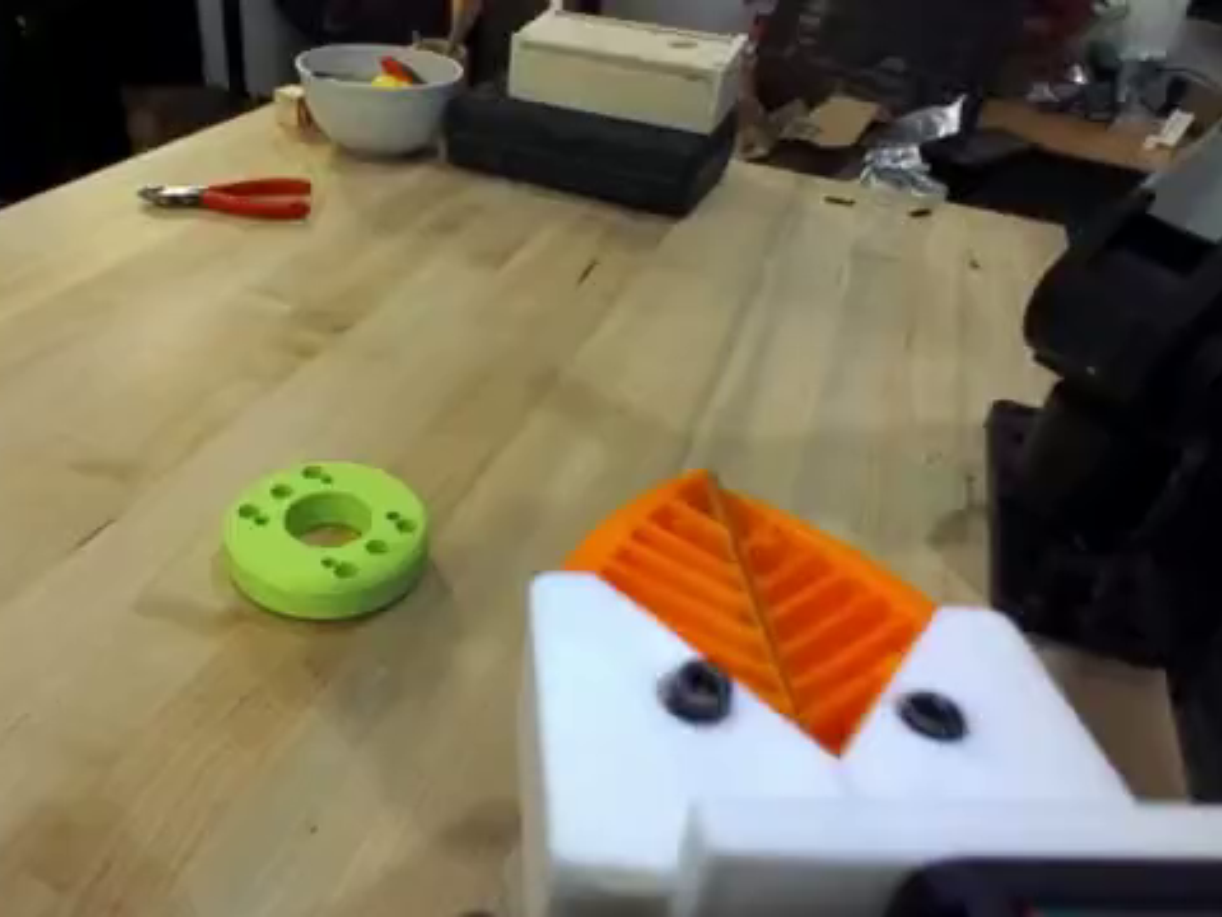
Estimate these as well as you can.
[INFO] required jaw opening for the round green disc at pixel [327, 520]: 8.5cm.
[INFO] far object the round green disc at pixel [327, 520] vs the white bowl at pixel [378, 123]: The white bowl.
